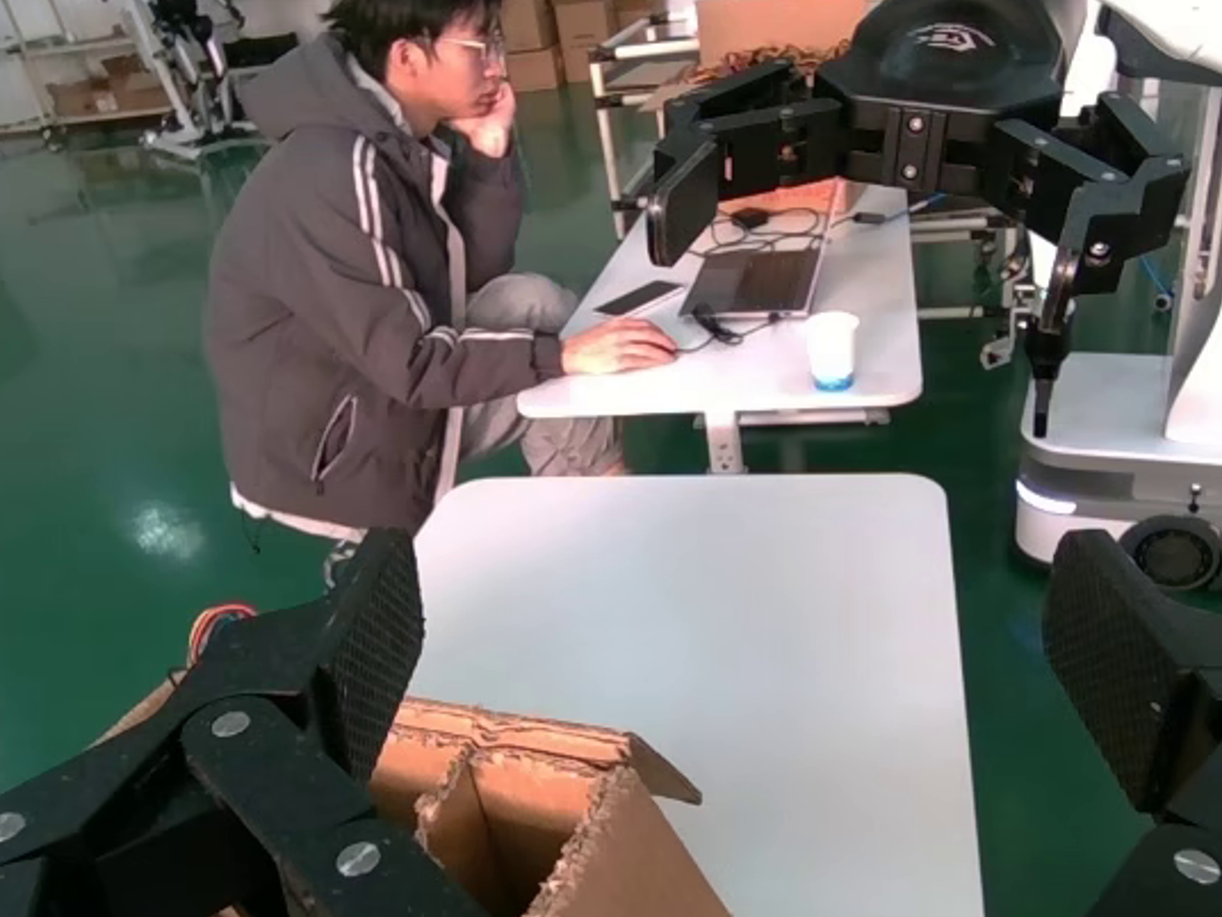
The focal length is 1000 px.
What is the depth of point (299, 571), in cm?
237.5
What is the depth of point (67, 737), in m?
1.98
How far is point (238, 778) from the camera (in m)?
0.10
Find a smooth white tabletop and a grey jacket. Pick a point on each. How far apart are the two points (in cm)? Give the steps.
Smooth white tabletop: at (717, 637), depth ≈ 90.5 cm
Grey jacket: at (372, 252), depth ≈ 142.1 cm
Offset in the image plane ≈ 67.9 cm
Depth offset = 142.1 - 90.5 = 51.6 cm
Straight-line distance = √(offset in the image plane² + depth offset²) = √(67.9² + 51.6²) = 85.3 cm
